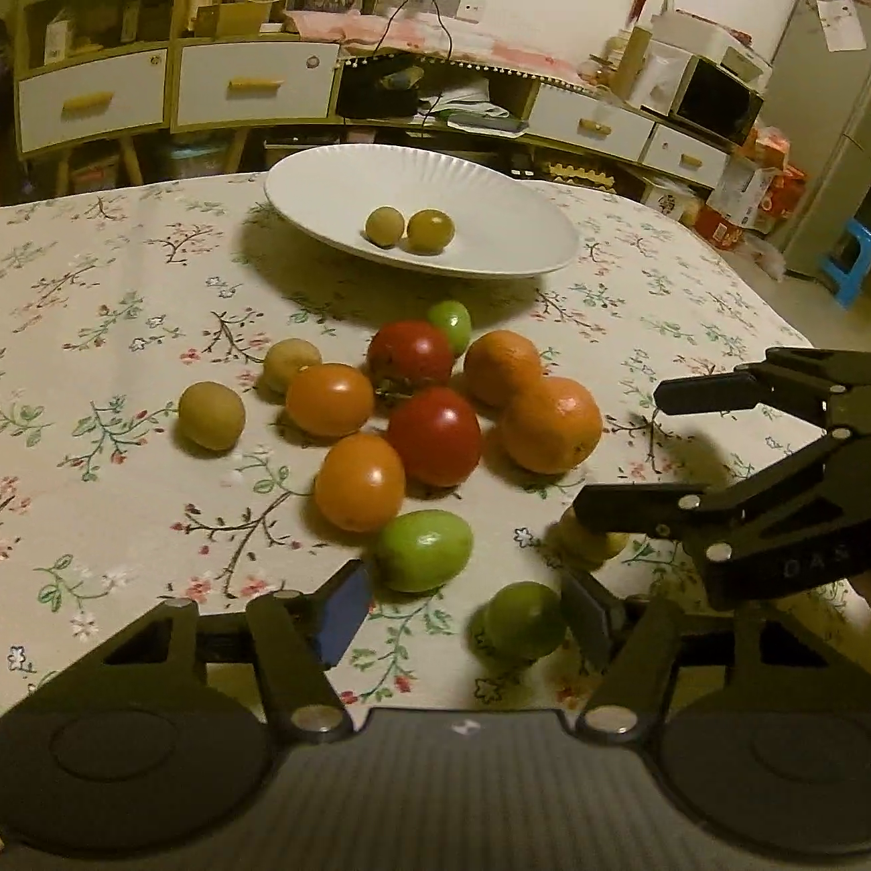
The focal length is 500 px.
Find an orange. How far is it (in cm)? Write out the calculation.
Position in the image: (553, 421)
Opposite edges: (512, 458), (590, 393)
Size in pixels = √((590 − 512)² + (458 − 393)²) = 102 px
True size ≈ 4.3 cm
Distance = focal length × true size ÷ size in pixels = 500 × 4.3 ÷ 102 = 21.1 cm
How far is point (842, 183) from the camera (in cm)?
148.5
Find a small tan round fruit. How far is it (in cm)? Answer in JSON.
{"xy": [210, 409], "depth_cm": 17.1}
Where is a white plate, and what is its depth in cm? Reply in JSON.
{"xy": [512, 231], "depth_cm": 33.6}
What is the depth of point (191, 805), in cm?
3.8
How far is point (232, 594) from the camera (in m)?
0.150
